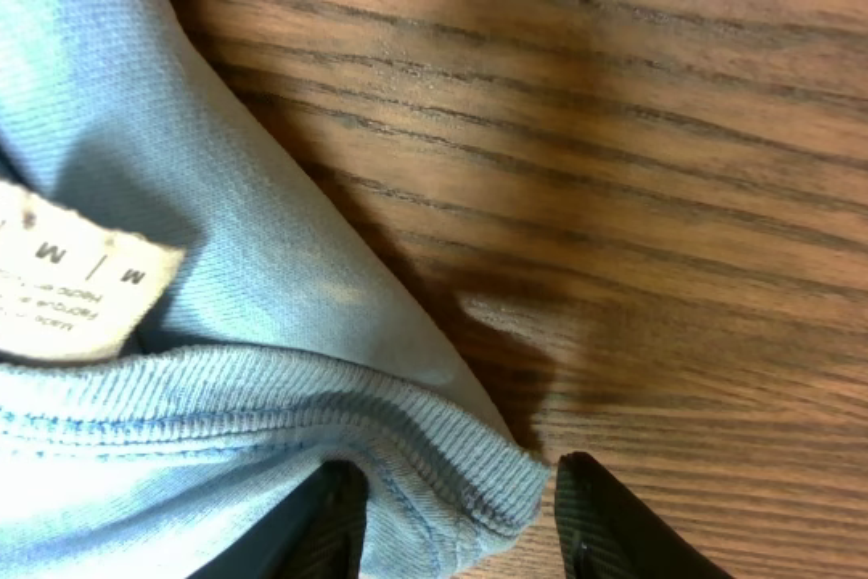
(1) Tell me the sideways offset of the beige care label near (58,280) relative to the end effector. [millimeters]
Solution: Maybe 65 mm left.
